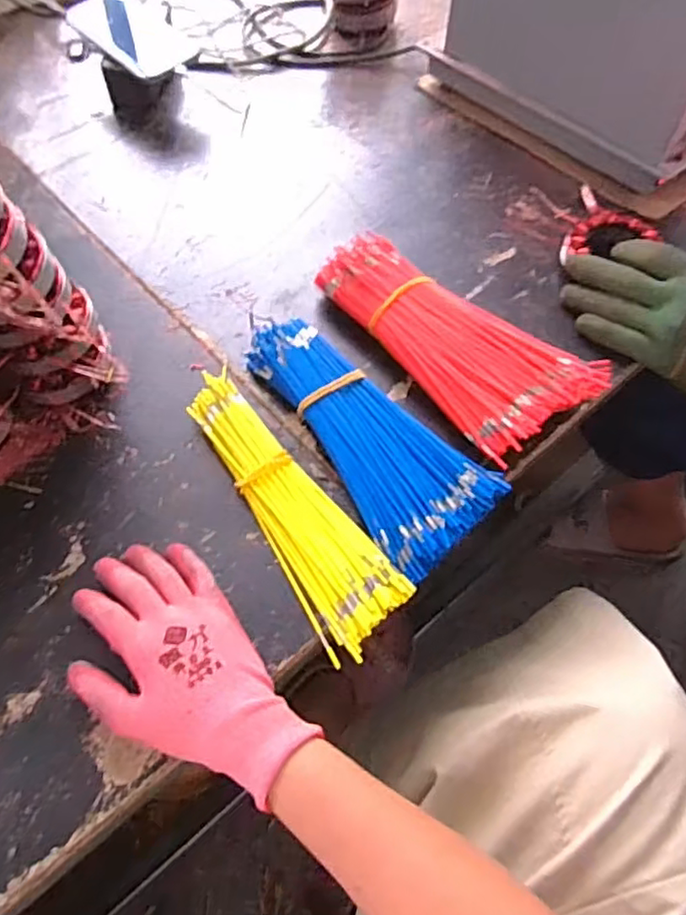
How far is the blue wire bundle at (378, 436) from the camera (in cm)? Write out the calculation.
Edge pixels: (251, 327), (465, 537)
Physical size ≈ 23.8 cm
Apparent size = √((465 - 251)² + (537 - 327)²) = 300 px
Focal length ≈ 640 px
Distance from the camera = focal length · physical size / apparent size = 640 · 23.8 / 300 = 50.8 cm
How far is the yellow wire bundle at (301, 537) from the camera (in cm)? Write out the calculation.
Edge pixels: (200, 369), (361, 649)
Physical size ≈ 24.6 cm
Apparent size = √((361 - 200)² + (649 - 369)²) = 323 px
Distance from the camera = focal length · physical size / apparent size = 640 · 24.6 / 323 = 48.7 cm
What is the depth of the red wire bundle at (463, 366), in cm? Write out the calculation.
Edge pixels: (350, 240), (540, 432)
Physical size ≈ 23.4 cm
Apparent size = √((540 - 350)² + (432 - 240)²) = 270 px
Distance from the camera = focal length · physical size / apparent size = 640 · 23.4 / 270 = 55.5 cm
